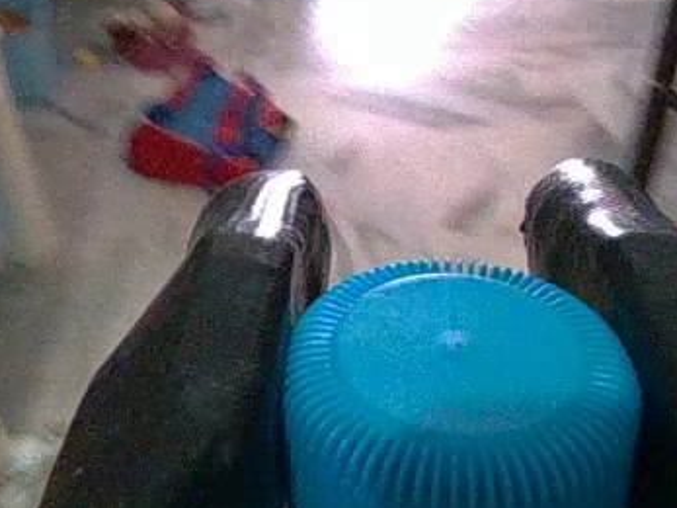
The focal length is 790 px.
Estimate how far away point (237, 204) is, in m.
0.08
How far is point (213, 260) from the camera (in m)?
0.07
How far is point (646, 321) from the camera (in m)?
0.07
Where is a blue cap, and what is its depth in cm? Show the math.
Location: (457, 426)
Edge pixels: (285, 444), (635, 444)
Size in the image = 635 - 285 = 350 px
Physical size: about 2.7 cm
Depth = focal length * physical size / size in the image = 790 * 2.7 / 350 = 6.1 cm
